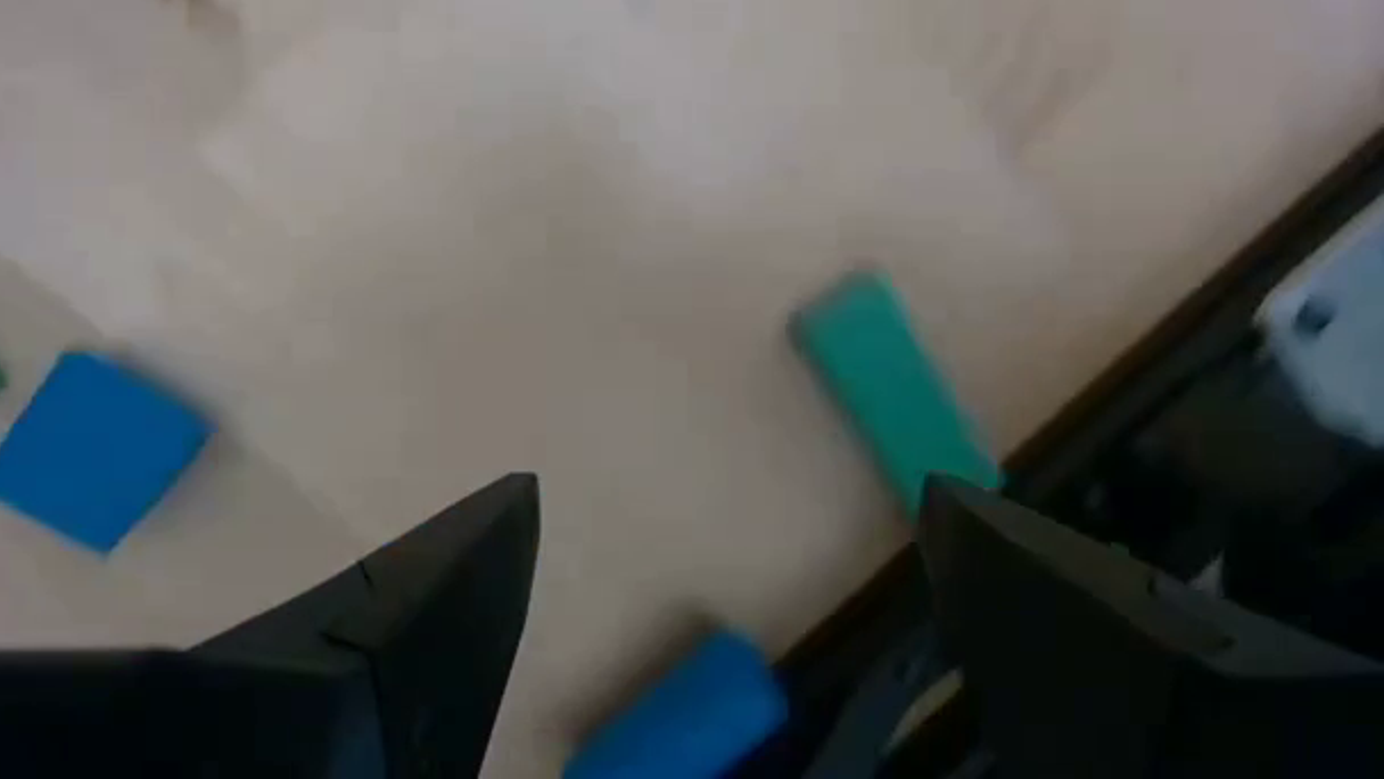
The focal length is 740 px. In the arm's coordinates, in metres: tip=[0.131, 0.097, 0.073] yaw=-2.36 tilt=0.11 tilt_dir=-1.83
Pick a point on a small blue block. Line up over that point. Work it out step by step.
Small blue block: pixel (105, 438)
Spot straight below the gripper: (670, 350)
Offset right in the image ≈ -0.122 m
Offset up in the image ≈ -0.010 m
Image right, in the arm's axes = (cos(yaw), sin(yaw)) = (cos(-2.36), sin(-2.36)) = (-0.710, -0.704)
Image up, in the arm's axes = (-sin(yaw), cos(yaw)) = (0.704, -0.710)
Move = offset right × image right + offset up × image up = -0.122 × (-0.710, -0.704) + (-0.010) × (0.704, -0.710) = (0.080, 0.093) m
Target = tip + move = (0.131, 0.097) + (0.080, 0.093) = (0.211, 0.190) m
Distance to move = √(0.080² + 0.093²) = 0.123 m
Lined up before the move (within 0.02 m)? 0.123 ≥ 0.02, so no
